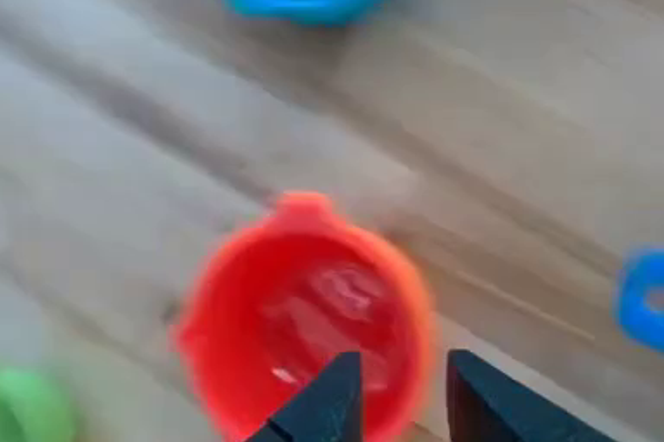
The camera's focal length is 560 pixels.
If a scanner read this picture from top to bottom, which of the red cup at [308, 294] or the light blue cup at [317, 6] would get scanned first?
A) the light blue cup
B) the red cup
A
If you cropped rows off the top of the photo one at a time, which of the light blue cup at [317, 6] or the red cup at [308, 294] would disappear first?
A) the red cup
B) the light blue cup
B
